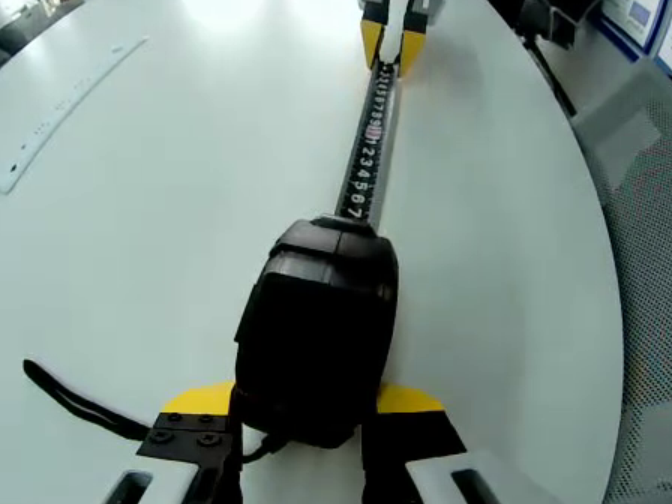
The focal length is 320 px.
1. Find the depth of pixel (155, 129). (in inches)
I'd estimate 9.5 inches.
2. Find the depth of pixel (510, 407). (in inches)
I'd estimate 5.7 inches.
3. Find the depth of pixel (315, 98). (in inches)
I'd estimate 10.1 inches.
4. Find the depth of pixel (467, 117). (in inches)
I'd estimate 9.8 inches.
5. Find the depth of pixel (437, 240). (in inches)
I'd estimate 7.6 inches.
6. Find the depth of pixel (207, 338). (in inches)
I'd estimate 6.5 inches.
